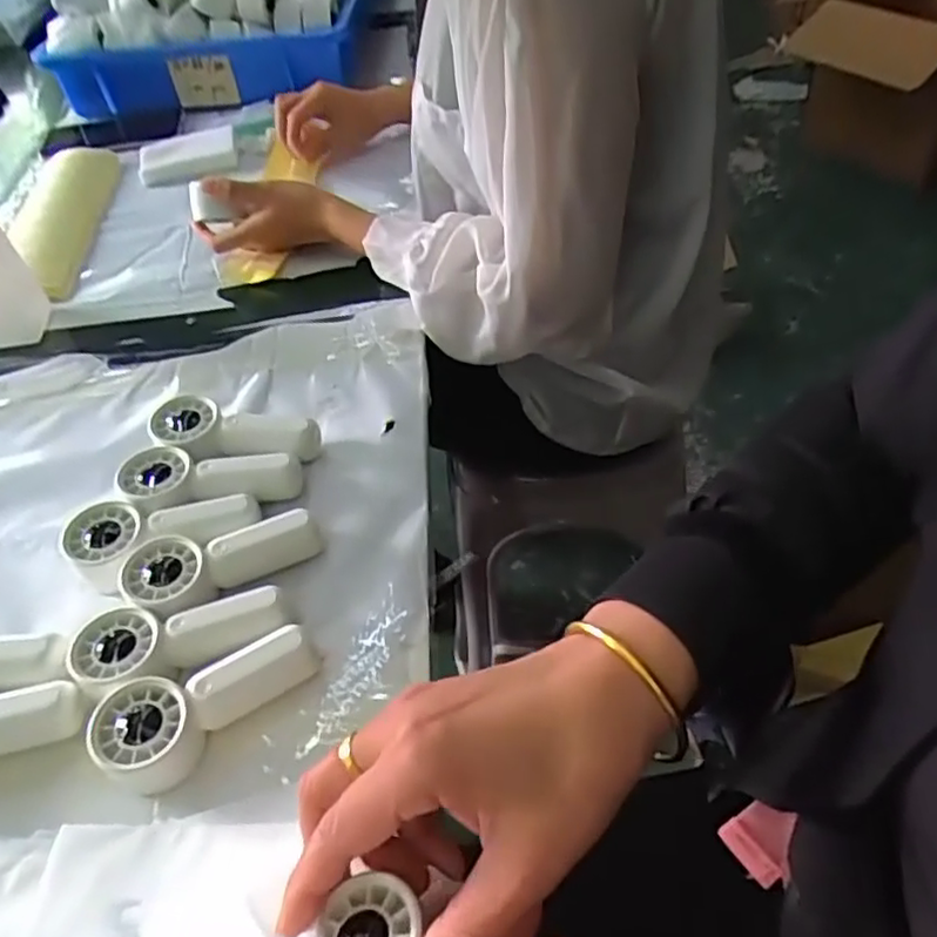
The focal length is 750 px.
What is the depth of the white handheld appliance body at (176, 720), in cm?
37.6
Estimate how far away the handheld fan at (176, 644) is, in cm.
40.5
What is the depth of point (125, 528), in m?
0.435
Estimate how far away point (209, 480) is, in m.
0.462
